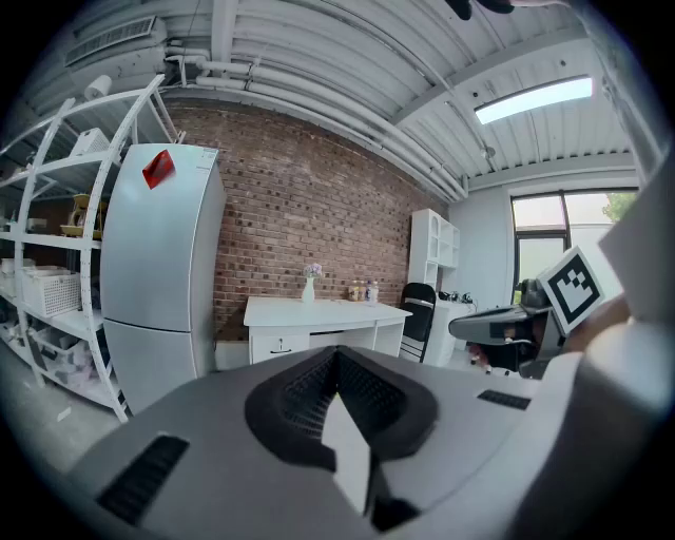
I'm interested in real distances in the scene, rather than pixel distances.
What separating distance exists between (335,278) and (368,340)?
65.6cm

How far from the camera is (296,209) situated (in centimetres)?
133.6

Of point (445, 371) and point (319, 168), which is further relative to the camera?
point (319, 168)

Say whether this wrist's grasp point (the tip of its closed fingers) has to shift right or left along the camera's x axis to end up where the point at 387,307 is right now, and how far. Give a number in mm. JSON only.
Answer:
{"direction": "right", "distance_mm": 460}

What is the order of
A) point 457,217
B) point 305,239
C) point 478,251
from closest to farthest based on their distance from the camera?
point 305,239, point 478,251, point 457,217

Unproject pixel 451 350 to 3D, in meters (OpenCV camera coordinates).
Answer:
(1.452, 1.018, 1.640)

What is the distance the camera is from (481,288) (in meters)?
2.05

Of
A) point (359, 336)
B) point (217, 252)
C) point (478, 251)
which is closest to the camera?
point (217, 252)

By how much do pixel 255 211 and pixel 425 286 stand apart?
187.6cm

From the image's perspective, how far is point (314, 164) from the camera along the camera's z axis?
1380mm

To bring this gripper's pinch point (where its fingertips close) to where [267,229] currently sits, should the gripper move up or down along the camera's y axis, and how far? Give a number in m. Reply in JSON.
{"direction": "up", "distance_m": 0.394}

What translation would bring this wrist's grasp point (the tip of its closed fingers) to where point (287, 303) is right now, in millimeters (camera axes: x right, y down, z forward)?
(-388, 196, 1060)

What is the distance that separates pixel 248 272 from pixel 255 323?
0.63 m

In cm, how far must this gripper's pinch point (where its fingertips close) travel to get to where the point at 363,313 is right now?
105.8

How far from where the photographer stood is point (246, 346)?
1.14 m

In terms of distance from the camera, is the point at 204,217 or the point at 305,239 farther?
the point at 305,239

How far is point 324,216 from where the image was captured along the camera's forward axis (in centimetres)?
146.6

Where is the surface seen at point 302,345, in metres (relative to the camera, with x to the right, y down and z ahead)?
(-0.200, 0.426, 0.846)

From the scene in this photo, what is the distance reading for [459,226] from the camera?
247.1 centimetres

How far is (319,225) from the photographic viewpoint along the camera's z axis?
1445mm

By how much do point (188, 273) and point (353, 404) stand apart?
78.0 centimetres

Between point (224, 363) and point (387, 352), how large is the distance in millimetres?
1423

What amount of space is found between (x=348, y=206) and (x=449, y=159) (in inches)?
82.33

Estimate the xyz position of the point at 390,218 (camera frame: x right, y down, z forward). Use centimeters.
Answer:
(67.1, -65.3, 189.4)

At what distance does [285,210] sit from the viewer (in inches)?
50.69

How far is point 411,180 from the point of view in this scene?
2124 millimetres

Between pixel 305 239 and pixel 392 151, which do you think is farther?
pixel 392 151
